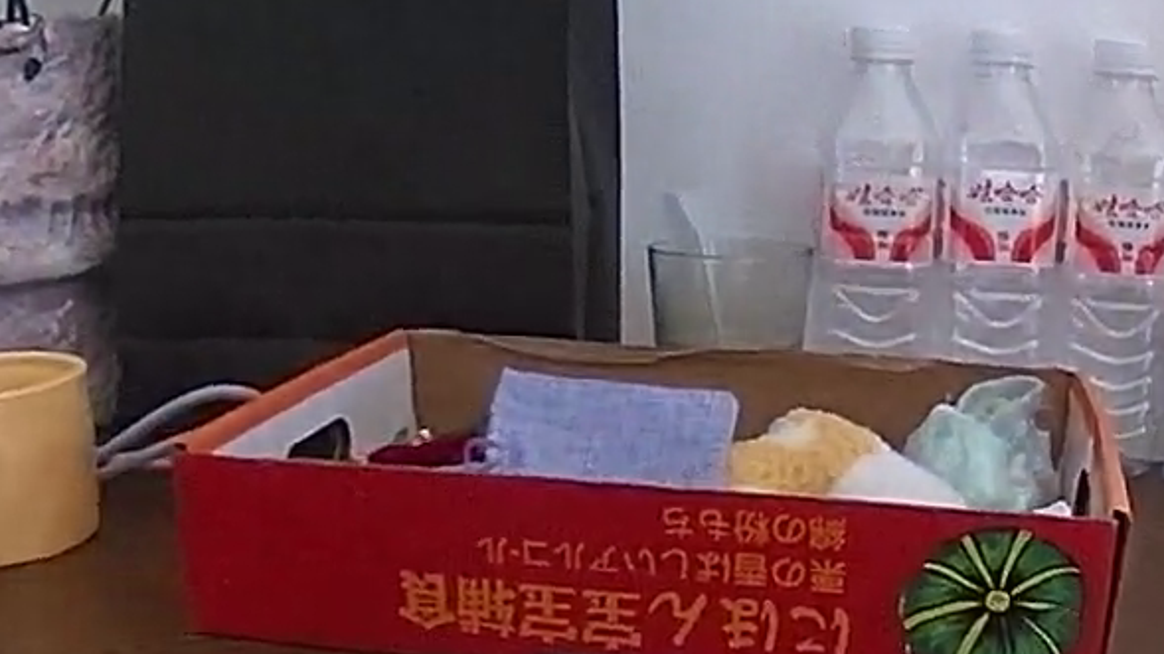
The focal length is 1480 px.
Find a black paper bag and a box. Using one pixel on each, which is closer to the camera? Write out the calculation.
Black paper bag: at (370, 64), depth ~ 69.3 cm
Box: at (317, 546), depth ~ 50.6 cm
Compare the depths: 50.6 < 69.3
Closer to the camera: box
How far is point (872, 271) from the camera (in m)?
0.733
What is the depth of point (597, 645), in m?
0.496
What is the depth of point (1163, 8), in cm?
71.4
